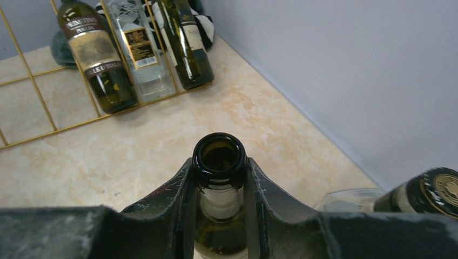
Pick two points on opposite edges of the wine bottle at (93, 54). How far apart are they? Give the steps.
Actual size ≈ 7.0 cm
Edge pixels: (77, 62), (113, 45)
Size in the image = √((113 - 77)² + (62 - 45)²) = 40 px
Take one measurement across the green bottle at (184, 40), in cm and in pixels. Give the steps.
Actual size ≈ 7.0 cm
Edge pixels: (167, 47), (199, 35)
Size in the image = √((199 - 167)² + (47 - 35)²) = 34 px
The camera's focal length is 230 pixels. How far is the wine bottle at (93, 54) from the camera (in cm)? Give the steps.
Depth = focal length · actual size / size in the image = 230 · 7.0 / 40 = 40.2 cm
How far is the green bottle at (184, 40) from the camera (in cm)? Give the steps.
Depth = focal length · actual size / size in the image = 230 · 7.0 / 34 = 47.4 cm
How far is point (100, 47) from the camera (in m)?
0.425
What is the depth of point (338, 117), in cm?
44.8
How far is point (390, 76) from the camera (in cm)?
33.1
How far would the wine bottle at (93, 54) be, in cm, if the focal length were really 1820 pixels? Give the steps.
Depth = focal length · actual size / size in the image = 1820 · 7.0 / 40 = 318.5 cm
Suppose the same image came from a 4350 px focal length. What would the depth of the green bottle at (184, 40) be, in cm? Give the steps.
Depth = focal length · actual size / size in the image = 4350 · 7.0 / 34 = 895.6 cm
